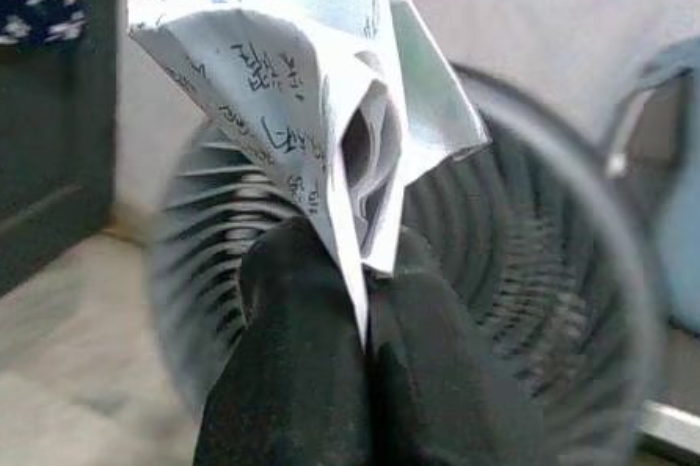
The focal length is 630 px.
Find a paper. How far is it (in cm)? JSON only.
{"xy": [331, 112], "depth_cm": 7.8}
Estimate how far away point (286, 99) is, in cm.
8.8
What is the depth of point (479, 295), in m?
0.276
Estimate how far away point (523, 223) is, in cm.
25.9
